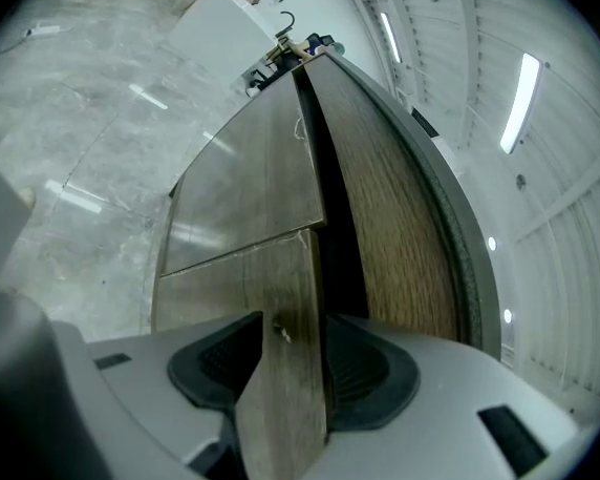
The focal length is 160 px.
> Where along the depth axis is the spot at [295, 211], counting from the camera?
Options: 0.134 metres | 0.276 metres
0.134 metres
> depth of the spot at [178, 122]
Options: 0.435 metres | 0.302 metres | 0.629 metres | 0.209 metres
0.629 metres
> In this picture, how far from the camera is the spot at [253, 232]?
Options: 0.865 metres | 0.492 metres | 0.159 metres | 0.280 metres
0.159 metres
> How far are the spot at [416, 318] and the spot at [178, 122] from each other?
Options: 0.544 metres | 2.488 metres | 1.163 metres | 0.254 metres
1.163 metres
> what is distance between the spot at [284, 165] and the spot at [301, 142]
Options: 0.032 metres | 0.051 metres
0.032 metres
